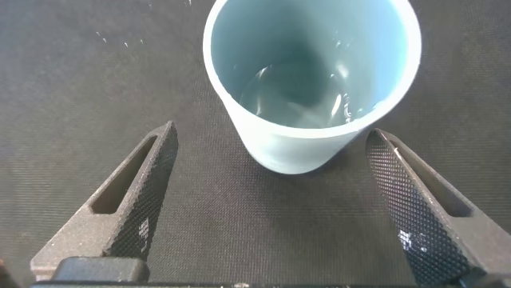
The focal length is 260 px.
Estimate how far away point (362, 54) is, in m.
0.115
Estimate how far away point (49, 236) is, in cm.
17.2
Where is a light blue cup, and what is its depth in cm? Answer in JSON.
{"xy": [361, 33], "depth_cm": 10.8}
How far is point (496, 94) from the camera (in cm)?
18.2
